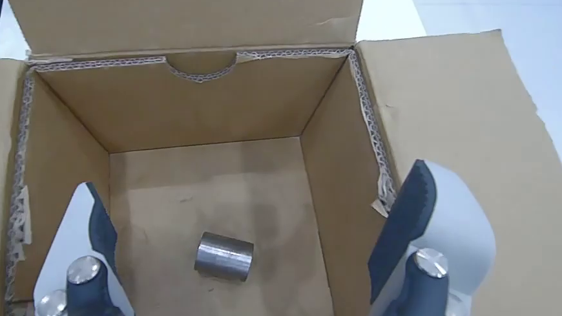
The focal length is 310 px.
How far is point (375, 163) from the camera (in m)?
0.22
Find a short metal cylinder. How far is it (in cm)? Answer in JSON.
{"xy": [225, 259], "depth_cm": 28.7}
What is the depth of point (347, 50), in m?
0.23
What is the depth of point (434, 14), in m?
1.35
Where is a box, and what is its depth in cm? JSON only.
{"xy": [197, 101], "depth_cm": 26.7}
